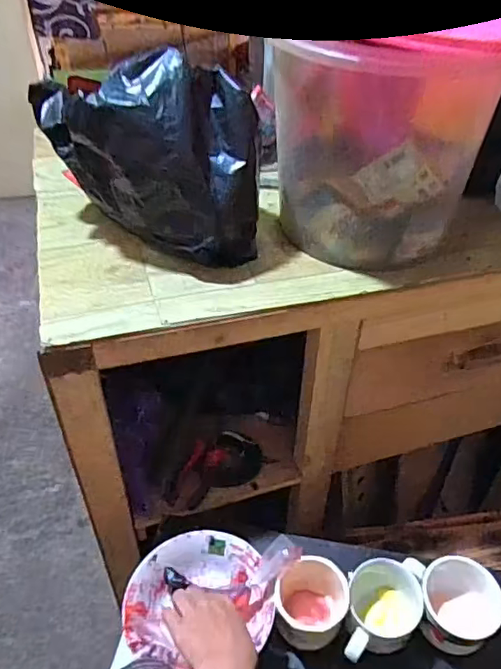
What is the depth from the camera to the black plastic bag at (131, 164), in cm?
59.8
